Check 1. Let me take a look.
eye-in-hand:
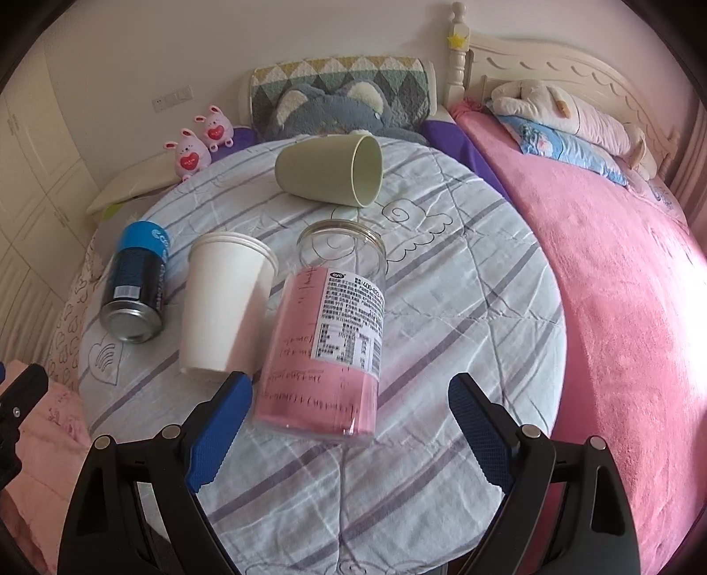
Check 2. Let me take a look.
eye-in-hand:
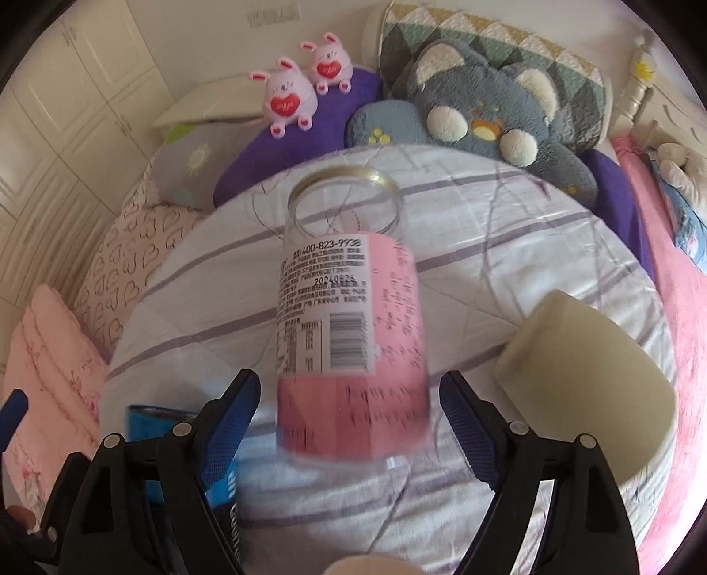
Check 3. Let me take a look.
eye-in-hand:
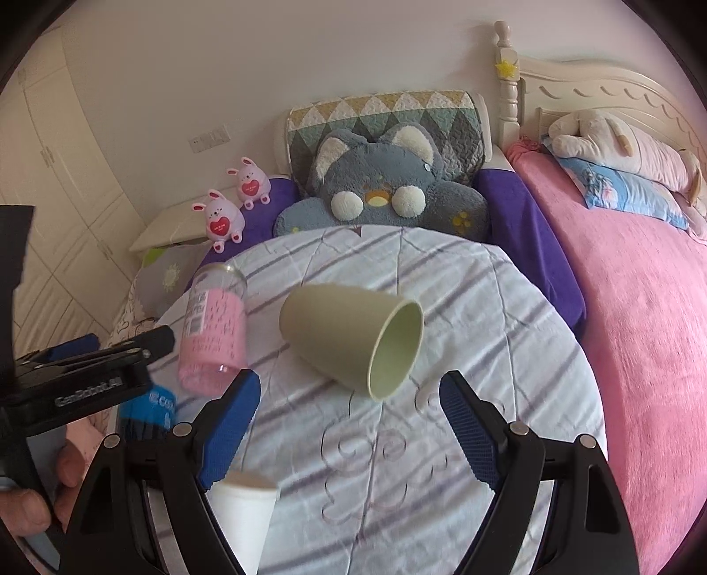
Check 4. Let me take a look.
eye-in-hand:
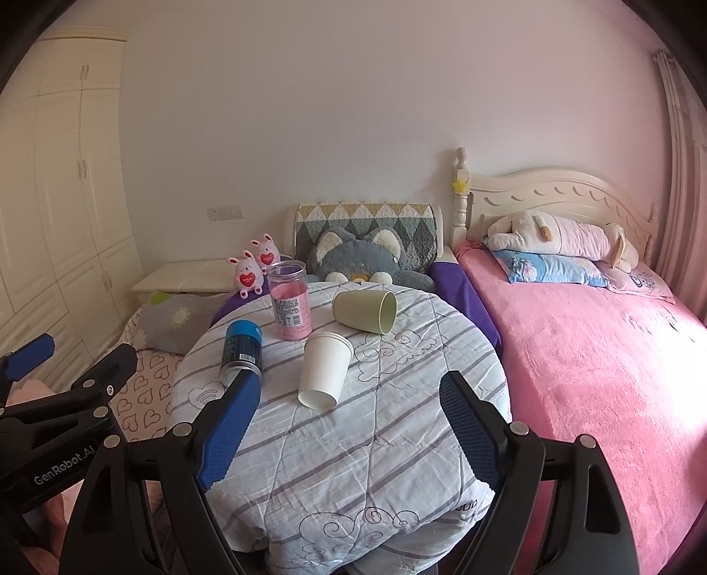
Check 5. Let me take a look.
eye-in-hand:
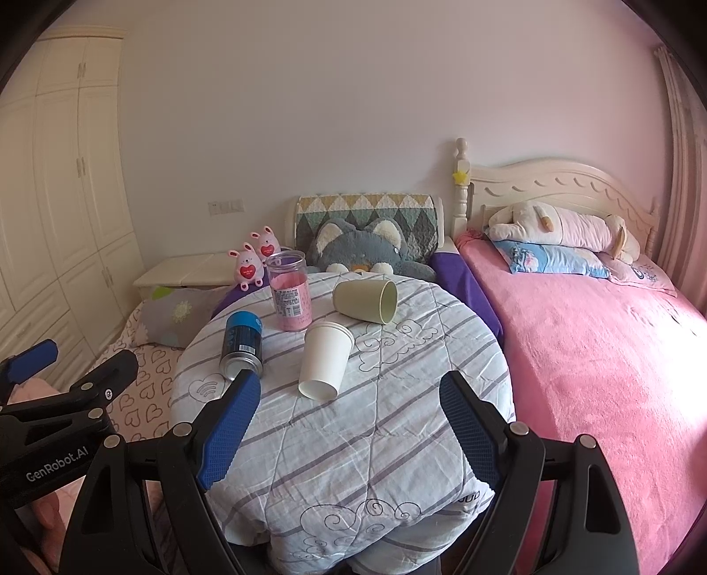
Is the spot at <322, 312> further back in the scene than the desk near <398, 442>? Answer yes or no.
yes
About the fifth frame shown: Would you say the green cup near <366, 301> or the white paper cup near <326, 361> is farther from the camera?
the green cup
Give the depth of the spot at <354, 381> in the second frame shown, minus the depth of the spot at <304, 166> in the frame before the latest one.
-48.3 inches
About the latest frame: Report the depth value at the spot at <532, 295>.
32.3 inches
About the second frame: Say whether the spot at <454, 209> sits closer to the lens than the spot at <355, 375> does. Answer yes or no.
no
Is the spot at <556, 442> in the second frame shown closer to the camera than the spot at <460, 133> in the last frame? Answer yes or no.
yes
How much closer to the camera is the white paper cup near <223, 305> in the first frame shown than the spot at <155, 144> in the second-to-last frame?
44.0 inches
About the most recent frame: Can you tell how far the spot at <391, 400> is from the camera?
13.7 inches
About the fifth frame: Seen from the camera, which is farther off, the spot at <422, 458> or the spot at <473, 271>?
the spot at <473, 271>
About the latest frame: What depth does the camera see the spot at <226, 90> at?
42.9 inches
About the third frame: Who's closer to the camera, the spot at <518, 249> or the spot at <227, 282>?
the spot at <227, 282>
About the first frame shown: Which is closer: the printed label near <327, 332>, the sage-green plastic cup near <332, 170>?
the printed label
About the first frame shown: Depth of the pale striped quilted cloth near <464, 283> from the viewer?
8.7 inches
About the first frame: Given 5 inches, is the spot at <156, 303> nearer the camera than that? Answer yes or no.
no
